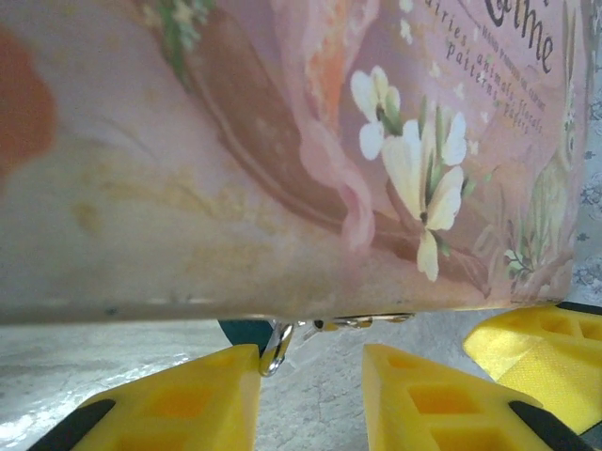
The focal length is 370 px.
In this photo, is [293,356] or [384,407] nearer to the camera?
[384,407]

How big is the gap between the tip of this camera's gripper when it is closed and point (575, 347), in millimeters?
87

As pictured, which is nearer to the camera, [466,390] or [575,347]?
[466,390]

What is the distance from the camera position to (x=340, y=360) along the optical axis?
7.30 inches

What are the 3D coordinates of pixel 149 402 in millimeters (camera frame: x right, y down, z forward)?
(-27, 31, 65)

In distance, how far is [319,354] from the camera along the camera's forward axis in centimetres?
17.4

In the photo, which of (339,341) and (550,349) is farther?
(339,341)

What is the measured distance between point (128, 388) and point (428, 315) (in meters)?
0.21

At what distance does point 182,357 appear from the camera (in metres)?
0.13

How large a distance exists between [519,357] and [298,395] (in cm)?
9.2

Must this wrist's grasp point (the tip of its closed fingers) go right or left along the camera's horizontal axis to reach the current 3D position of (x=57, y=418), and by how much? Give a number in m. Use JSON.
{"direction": "left", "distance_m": 0.069}

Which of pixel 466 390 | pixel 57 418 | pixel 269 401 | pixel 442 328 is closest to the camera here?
pixel 466 390

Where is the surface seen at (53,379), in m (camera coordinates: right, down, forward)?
(-0.068, 0.042, 0.100)

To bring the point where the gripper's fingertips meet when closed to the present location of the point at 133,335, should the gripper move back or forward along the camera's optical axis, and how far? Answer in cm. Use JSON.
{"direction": "forward", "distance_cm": 2.1}

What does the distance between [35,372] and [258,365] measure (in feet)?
0.20

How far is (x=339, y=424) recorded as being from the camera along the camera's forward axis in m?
0.19

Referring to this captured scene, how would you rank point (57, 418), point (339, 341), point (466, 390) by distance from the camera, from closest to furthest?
point (466, 390) < point (57, 418) < point (339, 341)

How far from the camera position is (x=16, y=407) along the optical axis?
0.10 metres

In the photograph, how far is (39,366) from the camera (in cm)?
9.8

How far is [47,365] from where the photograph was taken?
9.9 centimetres

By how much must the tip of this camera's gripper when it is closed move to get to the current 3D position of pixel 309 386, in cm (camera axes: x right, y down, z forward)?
(0.3, 4.0, 7.8)

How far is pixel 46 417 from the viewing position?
100 millimetres

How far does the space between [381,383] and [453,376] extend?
0.01 metres

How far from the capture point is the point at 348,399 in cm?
19.2

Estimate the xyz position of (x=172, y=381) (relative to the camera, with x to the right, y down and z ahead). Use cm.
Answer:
(-2.5, 3.1, 7.2)

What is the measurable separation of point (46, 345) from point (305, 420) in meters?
0.12

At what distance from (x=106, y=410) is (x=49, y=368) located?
0.174ft
